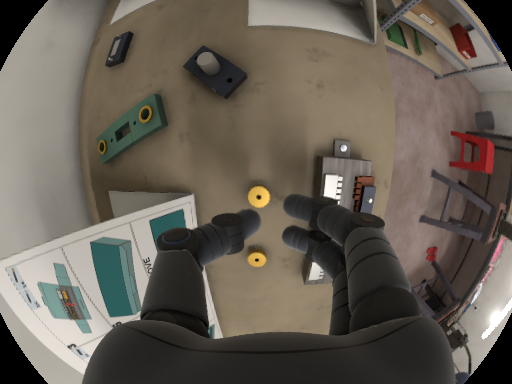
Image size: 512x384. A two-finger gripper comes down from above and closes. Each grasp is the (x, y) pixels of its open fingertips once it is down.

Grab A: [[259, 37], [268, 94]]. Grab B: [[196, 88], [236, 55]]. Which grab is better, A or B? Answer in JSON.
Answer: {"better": "B", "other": "misses"}

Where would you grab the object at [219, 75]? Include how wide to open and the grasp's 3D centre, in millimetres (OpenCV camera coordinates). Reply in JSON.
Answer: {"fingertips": [[196, 87], [229, 52]], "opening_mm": 62, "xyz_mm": [-53, -151, 167]}

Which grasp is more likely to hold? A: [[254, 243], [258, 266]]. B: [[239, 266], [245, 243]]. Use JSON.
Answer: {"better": "A", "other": "slips"}

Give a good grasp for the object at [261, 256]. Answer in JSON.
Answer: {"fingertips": [[240, 253], [273, 256]]}

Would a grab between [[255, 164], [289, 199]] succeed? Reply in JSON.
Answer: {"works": false, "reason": "slips"}

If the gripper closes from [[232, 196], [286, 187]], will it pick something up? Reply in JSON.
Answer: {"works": true}

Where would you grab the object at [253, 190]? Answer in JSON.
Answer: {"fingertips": [[240, 190], [278, 197]]}

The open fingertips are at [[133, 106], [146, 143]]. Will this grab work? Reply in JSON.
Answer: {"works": true}

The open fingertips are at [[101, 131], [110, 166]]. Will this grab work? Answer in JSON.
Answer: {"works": false, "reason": "off_balance"}

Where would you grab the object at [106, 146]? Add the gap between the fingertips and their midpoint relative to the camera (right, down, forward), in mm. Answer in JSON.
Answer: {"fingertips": [[125, 108], [134, 155]], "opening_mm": 81, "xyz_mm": [-197, -95, 202]}

